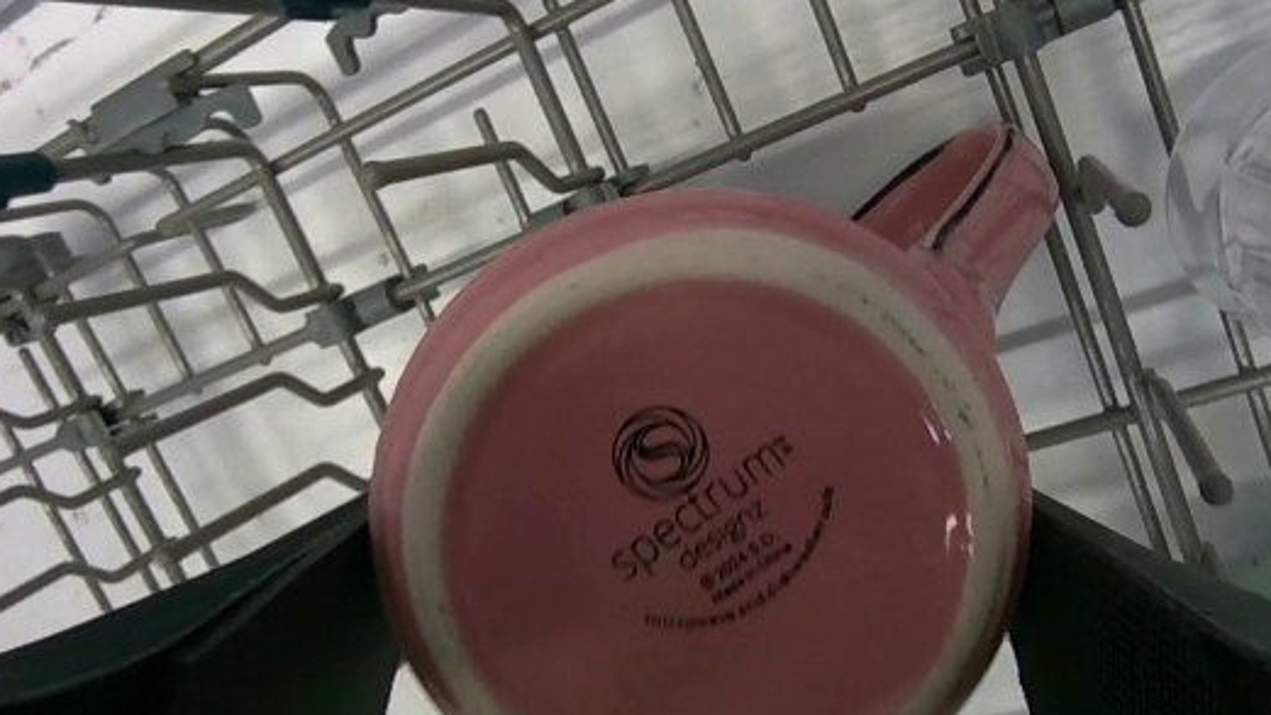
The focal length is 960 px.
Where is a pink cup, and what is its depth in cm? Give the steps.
Location: (701, 374)
Edges: (382, 574), (1025, 445)
Apparent size = √((1025 - 382)² + (574 - 445)²) = 656 px
Actual size ≈ 8.2 cm
Depth = focal length × actual size / apparent size = 960 × 8.2 / 656 = 12.0 cm
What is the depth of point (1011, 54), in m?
0.193
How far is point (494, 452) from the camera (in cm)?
11.9
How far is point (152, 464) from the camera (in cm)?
35.3
